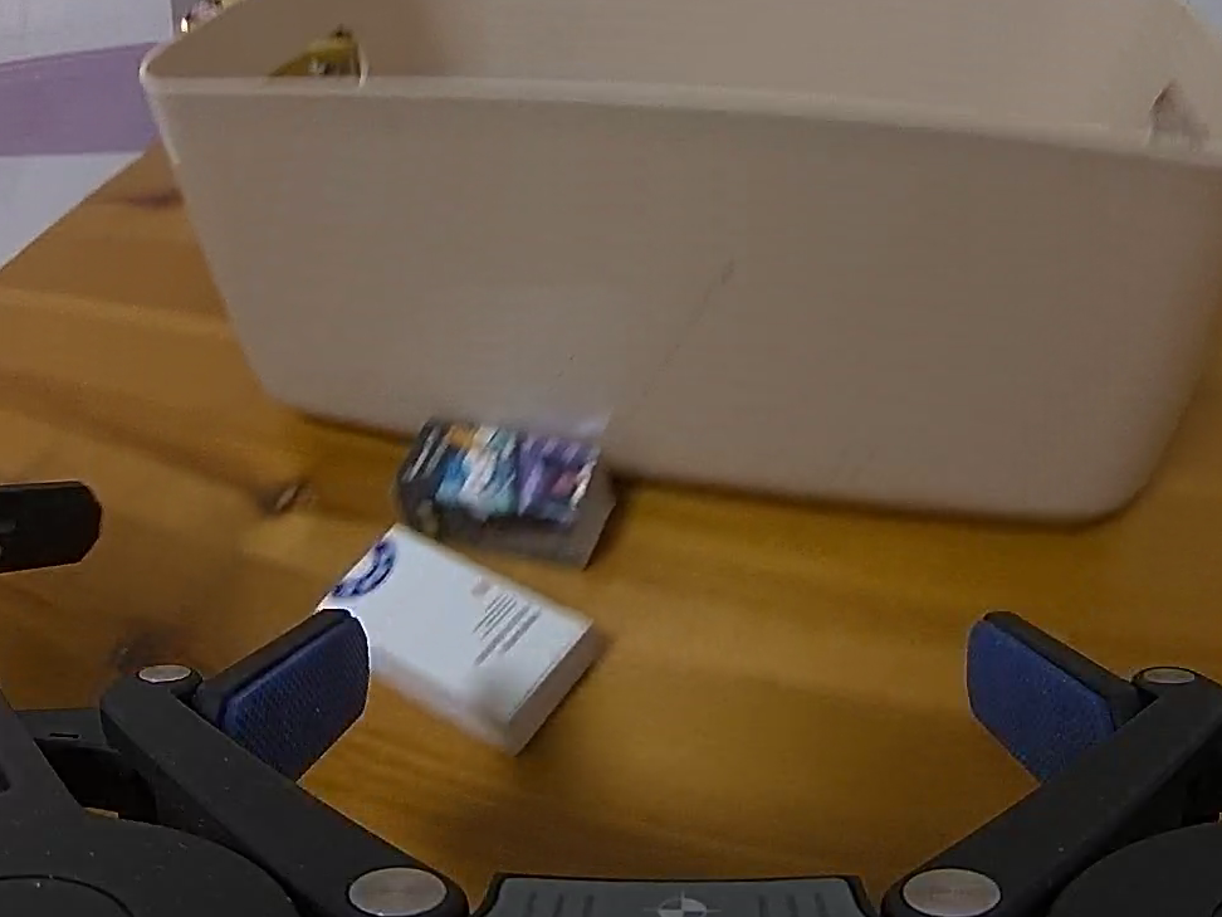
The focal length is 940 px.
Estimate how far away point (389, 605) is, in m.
0.21
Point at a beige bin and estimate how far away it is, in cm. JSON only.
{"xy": [726, 224], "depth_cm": 18.3}
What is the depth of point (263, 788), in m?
0.07
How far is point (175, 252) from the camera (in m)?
0.37
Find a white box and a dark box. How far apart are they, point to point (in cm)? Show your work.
White box: pixel (472, 638), depth ≈ 20.4 cm
Dark box: pixel (506, 488), depth ≈ 22.8 cm
Difference in the image plane ≈ 3.2 cm
Depth difference = 22.8 - 20.4 = 2.4 cm
Straight-line distance = √(difference in the image plane² + depth difference²) = √(3.2² + 2.4²) = 4.0 cm
